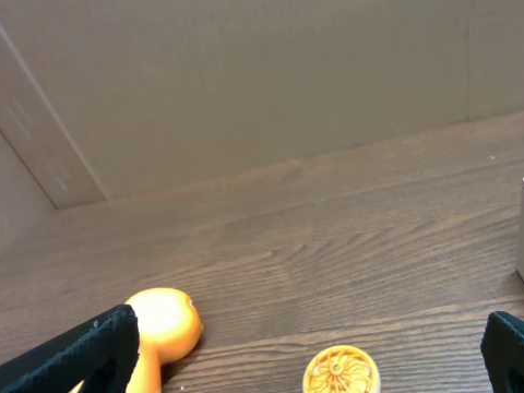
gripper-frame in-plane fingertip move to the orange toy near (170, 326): 113 mm left and 145 mm down
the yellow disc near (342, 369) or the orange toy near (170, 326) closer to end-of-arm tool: yellow disc
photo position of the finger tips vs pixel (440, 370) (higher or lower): higher
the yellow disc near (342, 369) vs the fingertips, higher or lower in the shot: lower
